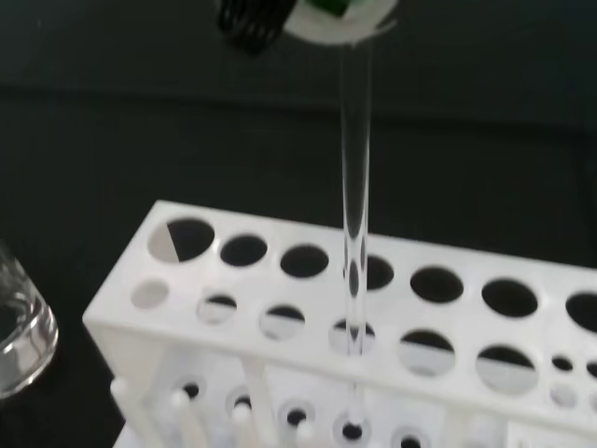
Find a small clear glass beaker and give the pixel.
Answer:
(19,328)

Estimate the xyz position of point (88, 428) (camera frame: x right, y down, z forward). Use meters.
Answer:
(-0.110, 0.106, 0.297)

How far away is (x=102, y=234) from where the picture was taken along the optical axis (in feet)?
1.295

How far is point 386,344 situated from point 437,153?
24.4cm

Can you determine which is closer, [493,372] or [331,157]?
[493,372]

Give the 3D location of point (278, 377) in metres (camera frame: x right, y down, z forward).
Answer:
(-0.012, 0.081, 0.303)

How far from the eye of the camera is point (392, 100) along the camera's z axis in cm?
47.8

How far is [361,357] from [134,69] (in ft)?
1.402

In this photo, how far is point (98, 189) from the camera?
42.8 cm

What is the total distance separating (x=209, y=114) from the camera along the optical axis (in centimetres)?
48.5

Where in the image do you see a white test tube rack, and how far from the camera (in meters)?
[308, 328], 0.224 meters

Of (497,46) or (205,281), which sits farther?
(497,46)

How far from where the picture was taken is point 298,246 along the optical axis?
0.257 meters

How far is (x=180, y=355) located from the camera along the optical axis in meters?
0.315

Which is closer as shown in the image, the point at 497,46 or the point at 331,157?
the point at 331,157

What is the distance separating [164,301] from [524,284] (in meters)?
0.147

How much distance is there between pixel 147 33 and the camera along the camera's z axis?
593 mm

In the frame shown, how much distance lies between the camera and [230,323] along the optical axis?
22.8cm

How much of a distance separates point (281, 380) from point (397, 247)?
10.4 cm

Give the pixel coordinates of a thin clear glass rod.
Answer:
(355, 187)
